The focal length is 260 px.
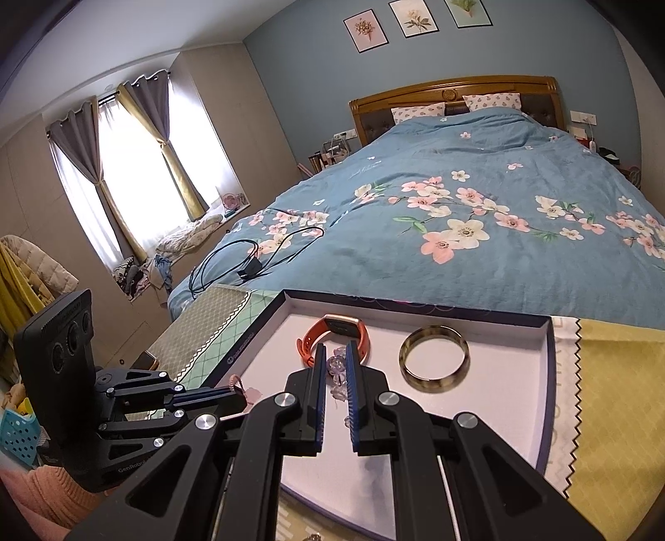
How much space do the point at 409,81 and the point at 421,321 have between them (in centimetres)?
221.1

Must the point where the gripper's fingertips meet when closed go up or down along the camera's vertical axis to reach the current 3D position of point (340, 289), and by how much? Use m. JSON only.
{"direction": "up", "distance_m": 0.034}

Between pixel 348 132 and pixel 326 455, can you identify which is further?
pixel 348 132

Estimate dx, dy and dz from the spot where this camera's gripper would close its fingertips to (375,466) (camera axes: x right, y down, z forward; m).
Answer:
(0.029, 0.092, 0.021)

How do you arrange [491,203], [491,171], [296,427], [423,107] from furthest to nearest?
[423,107] > [491,171] > [491,203] > [296,427]

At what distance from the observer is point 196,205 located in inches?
85.64

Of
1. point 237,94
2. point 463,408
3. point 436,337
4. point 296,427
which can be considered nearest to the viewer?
point 296,427

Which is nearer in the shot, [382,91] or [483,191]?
[483,191]

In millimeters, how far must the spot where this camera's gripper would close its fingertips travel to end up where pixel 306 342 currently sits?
131

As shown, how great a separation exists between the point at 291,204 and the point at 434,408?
3.537 ft

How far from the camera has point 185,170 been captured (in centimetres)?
202.4

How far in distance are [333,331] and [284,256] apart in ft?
1.649

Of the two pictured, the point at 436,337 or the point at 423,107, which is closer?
the point at 436,337

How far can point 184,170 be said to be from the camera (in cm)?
199.5

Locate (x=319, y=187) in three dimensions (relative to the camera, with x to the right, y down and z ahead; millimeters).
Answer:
(-68, -482, 1154)

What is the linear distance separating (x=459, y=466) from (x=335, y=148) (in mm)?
2624

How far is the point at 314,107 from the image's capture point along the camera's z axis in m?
2.111

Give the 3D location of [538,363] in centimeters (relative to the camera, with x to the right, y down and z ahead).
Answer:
(17.1, 6.2, 15.6)

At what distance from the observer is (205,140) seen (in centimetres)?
200.6

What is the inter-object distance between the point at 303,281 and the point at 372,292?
0.479 ft

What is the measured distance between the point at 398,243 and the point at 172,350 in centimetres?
44.7

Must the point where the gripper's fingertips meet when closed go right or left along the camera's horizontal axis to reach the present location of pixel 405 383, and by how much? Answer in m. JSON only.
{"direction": "right", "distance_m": 0.059}

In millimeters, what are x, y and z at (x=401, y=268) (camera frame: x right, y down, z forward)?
(116, -34, 429)

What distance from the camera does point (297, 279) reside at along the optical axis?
0.520 m

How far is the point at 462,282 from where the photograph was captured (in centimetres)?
36.1

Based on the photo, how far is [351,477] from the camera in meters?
0.149

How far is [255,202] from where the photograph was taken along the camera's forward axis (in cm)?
239.5
